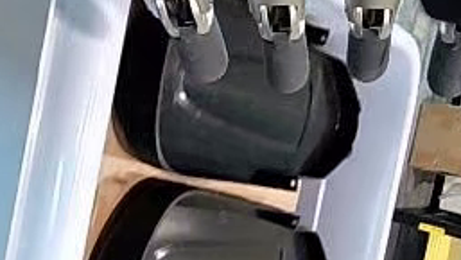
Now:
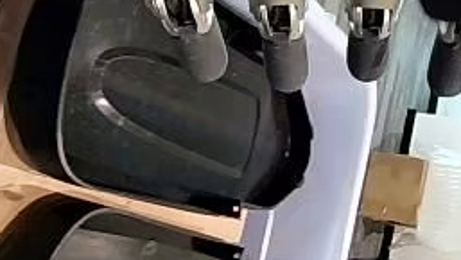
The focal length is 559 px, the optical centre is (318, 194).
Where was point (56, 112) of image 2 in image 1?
[155, 111]
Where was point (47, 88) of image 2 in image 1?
[147, 100]
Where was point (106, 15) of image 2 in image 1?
hidden
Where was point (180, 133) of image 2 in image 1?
[246, 119]
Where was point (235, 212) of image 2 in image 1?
[292, 186]
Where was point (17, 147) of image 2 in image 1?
[122, 142]
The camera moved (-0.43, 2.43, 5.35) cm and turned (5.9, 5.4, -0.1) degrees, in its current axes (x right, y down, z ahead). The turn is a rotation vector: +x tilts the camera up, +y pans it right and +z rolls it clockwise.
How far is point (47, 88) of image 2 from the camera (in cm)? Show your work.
Match in image 1: (147, 100)
Lens distortion: small
Corrected for the turn = (147, 100) rotated by (-5.9, -5.4, 0.1) degrees = (90, 156)
Disparity in y = 156 - 88 = 68 px
Pixels from centre = 156 - 194 = -38 px
Depth = (focal length × move down - pixels from centre × move ahead) / disparity = (559 × 2.43 - (-38) × 5.35) / 68 = (1358.37 - (-203.3)) / 68 = 1561.67 / 68 = 23.0 cm
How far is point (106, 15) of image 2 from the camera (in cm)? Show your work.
Match in image 1: hidden, so can't triangulate
Depth by eye ≈ 27.7 cm
